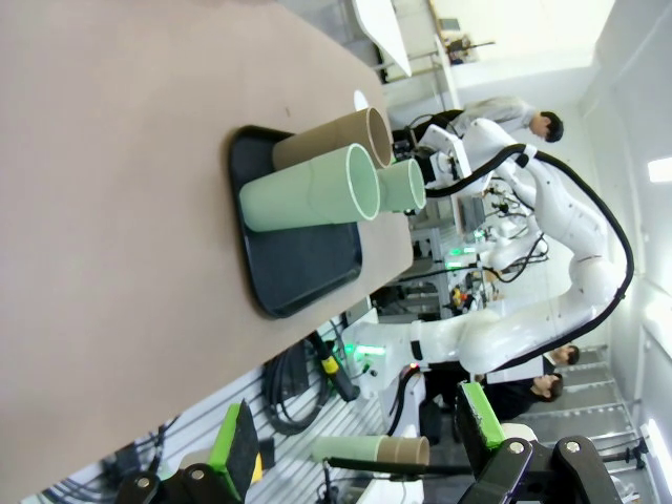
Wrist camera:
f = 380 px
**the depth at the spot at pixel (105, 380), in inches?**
about 10.9in

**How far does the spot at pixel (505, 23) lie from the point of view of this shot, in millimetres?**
about 3701mm

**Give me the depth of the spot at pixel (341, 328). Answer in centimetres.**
about 98.3cm

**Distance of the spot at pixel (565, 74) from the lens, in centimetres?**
about 328.6cm

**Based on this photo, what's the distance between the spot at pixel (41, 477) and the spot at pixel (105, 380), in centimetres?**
about 10.9cm

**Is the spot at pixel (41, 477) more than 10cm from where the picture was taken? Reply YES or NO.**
YES

